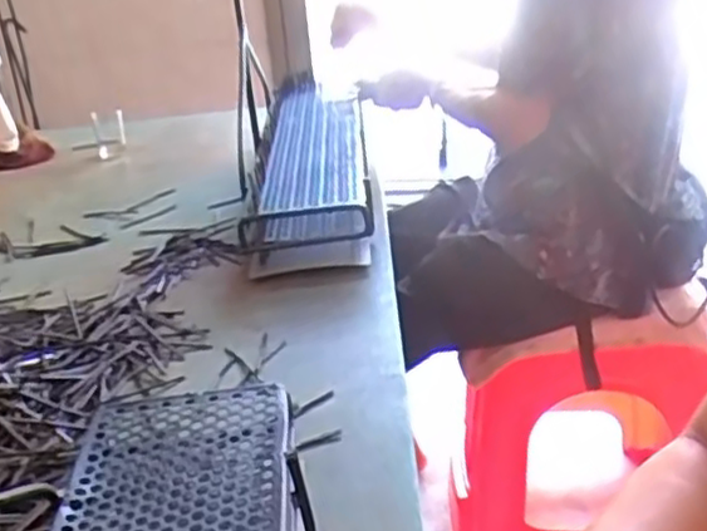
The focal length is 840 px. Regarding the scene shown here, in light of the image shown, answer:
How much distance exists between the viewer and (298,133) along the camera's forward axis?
1.31 meters

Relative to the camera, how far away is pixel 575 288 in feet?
3.51

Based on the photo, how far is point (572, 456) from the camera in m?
1.57

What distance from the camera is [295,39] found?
2.78 metres

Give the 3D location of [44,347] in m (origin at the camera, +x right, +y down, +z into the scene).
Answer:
(-0.322, 0.085, 0.864)

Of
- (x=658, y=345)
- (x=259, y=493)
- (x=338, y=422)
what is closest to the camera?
(x=259, y=493)

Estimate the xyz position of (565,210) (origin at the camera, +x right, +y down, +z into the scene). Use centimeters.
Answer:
(26.1, -6.7, 105.1)

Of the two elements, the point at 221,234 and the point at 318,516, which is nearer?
the point at 318,516

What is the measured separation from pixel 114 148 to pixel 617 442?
1.12m

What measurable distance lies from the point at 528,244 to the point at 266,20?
1.65m

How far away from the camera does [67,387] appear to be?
0.79 meters

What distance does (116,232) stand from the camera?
121.7 cm

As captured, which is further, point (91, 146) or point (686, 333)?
point (91, 146)

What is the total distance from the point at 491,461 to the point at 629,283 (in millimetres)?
331

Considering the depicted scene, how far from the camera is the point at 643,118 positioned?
1.02m

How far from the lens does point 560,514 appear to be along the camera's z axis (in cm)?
148.2

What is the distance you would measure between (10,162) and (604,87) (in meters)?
1.17

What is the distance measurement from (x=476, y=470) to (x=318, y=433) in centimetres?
62.1

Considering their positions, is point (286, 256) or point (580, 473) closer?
point (286, 256)

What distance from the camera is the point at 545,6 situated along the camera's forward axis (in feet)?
3.25

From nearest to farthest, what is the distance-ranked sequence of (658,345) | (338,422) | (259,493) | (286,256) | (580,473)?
(259,493) → (338,422) → (286,256) → (658,345) → (580,473)

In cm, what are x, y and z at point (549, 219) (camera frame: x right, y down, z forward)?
(24.4, -5.7, 106.3)

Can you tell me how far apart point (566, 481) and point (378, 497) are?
1017mm
